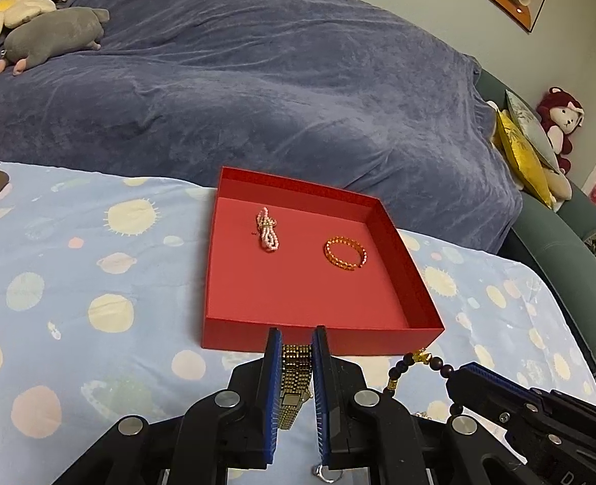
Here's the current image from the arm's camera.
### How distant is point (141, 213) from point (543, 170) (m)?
roughly 1.766 m

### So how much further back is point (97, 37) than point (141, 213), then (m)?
Around 0.503 m deeper.

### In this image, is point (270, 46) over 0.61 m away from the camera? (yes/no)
Yes

